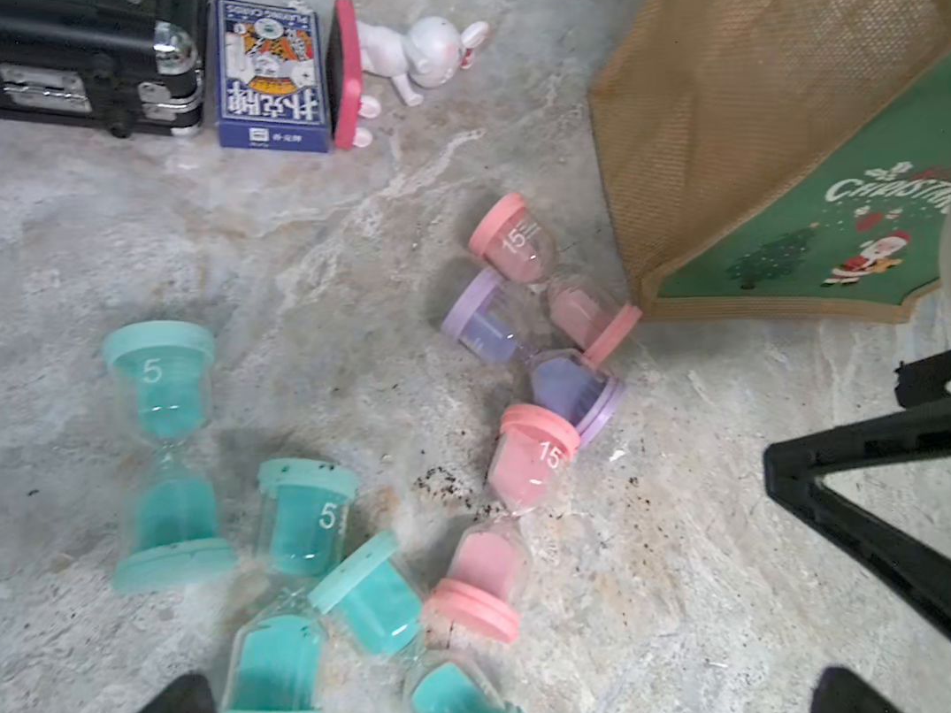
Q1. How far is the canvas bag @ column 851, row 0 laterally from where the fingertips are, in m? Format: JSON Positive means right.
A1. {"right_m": 0.146}

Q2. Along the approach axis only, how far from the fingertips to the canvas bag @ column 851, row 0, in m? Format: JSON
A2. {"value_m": 0.228}

